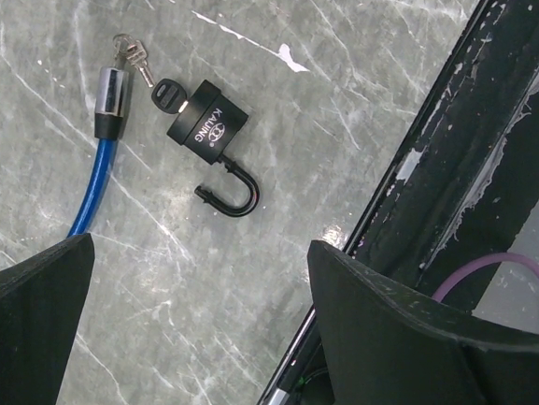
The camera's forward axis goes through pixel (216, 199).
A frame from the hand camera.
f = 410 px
Give the vector from the gripper fingertips to the black padlock in centimetres, in the camera frame with x right, y down, z forward.
[0.1, -8.3, 18.5]

Hey, could you tell me where the key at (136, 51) sits relative to the gripper camera? Give me x, y, z in centimetres, with the axes defined as x right, y down, z forward.
[-7.1, -13.1, 35.7]

